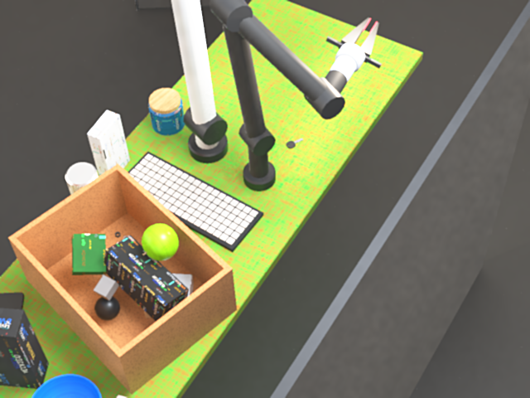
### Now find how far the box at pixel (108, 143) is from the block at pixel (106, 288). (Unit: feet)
Around 1.3 feet

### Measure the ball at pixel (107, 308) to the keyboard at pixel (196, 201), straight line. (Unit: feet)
Around 1.2 feet

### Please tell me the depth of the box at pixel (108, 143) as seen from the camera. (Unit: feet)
Around 7.3 feet

